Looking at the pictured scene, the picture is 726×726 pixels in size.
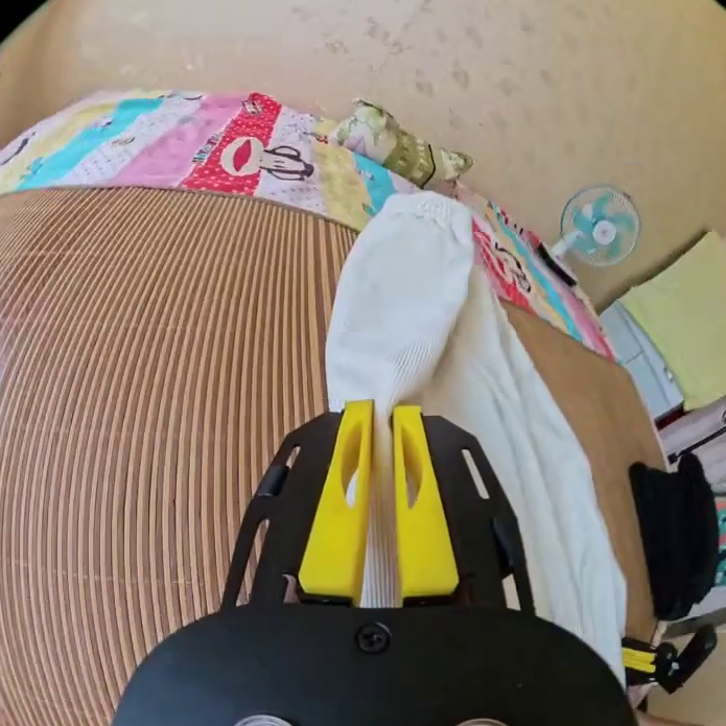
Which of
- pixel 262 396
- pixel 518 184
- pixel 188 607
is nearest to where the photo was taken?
pixel 188 607

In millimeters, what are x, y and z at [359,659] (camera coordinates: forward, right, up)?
(35, -2, -51)

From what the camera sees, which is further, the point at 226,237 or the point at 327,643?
the point at 226,237

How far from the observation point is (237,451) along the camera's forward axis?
8.31 inches

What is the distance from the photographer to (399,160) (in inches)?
30.79

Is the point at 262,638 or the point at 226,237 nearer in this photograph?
the point at 262,638

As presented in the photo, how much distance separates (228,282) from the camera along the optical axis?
0.299m

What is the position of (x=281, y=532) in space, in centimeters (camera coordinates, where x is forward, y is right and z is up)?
(6.8, -2.2, -4.3)

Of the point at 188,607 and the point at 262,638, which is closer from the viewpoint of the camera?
the point at 262,638

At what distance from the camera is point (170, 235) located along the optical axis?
304mm

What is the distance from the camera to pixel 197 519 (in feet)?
0.559

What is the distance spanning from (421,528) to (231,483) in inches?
6.94

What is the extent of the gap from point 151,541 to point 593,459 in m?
0.733

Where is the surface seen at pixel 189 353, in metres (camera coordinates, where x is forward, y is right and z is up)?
(0.238, -0.152, 0.012)

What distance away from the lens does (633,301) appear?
1.487 meters

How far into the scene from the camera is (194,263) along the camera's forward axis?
0.969ft

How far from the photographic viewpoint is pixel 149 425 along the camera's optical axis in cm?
19.1

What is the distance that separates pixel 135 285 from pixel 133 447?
169 millimetres

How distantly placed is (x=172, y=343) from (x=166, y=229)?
0.591ft

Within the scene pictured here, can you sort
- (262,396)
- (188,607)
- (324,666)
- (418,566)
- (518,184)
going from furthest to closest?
(518,184), (262,396), (188,607), (418,566), (324,666)

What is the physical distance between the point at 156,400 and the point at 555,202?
1.598 metres

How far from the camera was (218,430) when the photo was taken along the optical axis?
0.214 meters

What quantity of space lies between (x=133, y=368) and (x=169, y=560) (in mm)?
154
